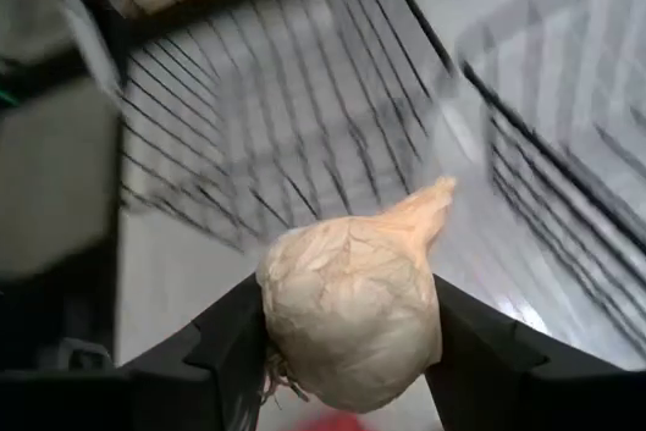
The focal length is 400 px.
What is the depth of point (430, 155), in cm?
35.0
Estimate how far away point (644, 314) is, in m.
0.247
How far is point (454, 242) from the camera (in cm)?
30.6
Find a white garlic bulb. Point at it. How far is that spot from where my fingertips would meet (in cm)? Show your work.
Where the fingertips would meet: at (339, 289), depth ≈ 10.9 cm
White garlic bulb: at (353, 320), depth ≈ 7.8 cm
Ahead = object depth - fingertip depth = 7.8 - 10.9 = -3.1 cm
Right of the fingertips ≈ 0.0 cm
Down from the fingertips ≈ 0.1 cm
Distance = sqrt(ahead^2 + right^2 + down^2) = sqrt((-3.1)^2 + 0.0^2 + 0.1^2) = 3.1 cm
